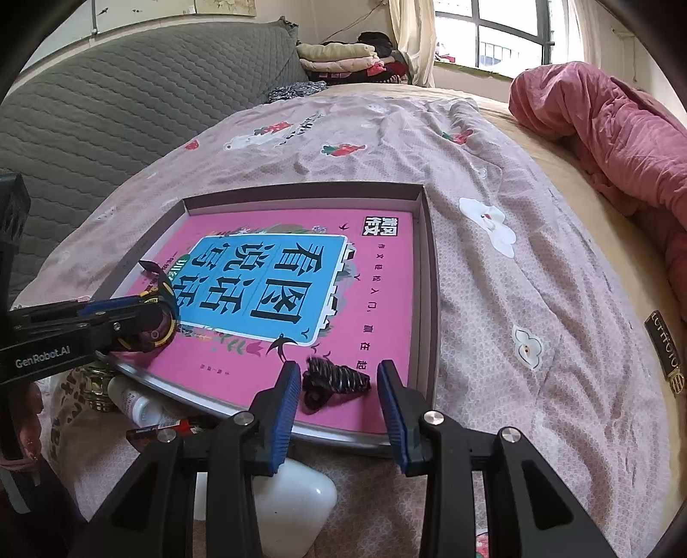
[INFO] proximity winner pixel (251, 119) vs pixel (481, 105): pixel (251, 119)
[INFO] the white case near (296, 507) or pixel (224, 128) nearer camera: white case near (296, 507)
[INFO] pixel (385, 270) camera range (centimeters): 19.9
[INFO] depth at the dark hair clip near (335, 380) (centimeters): 12.7
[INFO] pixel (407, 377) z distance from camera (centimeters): 13.8
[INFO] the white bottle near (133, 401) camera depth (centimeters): 13.1
